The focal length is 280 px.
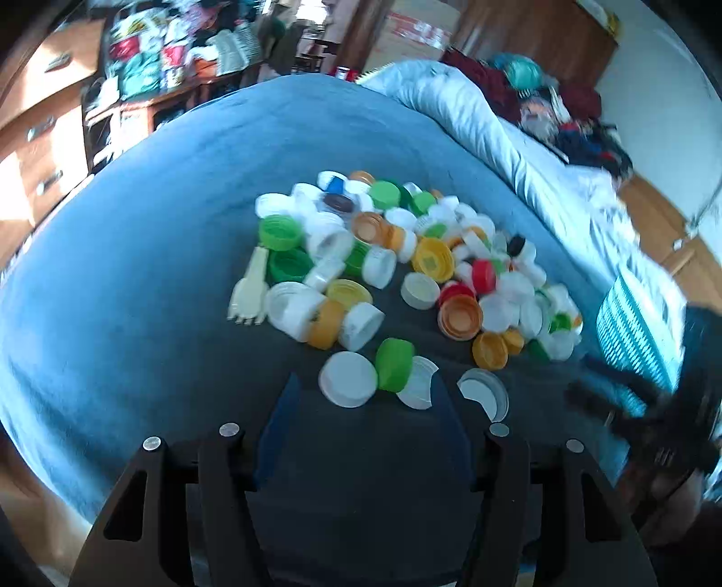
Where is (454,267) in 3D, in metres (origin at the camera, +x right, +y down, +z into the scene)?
(0.080, -0.034, 0.230)

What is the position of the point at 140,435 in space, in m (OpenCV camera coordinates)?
(-0.104, 0.060, 0.088)

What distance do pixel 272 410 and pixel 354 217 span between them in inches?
6.74

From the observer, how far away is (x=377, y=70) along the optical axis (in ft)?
2.93

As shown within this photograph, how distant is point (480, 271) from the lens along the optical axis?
21.5 centimetres

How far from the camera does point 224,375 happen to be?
0.12m

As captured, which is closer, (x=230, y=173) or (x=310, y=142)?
(x=230, y=173)

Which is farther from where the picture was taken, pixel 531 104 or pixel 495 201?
pixel 531 104

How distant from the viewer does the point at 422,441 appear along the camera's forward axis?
0.465 ft

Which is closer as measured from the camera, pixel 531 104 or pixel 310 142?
pixel 310 142

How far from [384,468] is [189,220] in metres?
0.22

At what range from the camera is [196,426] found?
0.342 feet

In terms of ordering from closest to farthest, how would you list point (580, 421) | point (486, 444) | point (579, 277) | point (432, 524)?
point (486, 444) → point (432, 524) → point (580, 421) → point (579, 277)

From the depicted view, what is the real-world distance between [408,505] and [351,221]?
0.666 feet

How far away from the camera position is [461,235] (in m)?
0.24

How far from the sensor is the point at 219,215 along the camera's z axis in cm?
19.4

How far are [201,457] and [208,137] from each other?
374 mm

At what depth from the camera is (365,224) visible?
218 millimetres

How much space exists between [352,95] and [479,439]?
3.079 feet

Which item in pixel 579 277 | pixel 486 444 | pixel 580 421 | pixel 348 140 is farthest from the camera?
pixel 579 277

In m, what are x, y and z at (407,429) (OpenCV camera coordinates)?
(0.025, 0.069, 0.143)

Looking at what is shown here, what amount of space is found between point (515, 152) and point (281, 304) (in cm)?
79.5

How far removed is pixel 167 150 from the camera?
23.1 cm
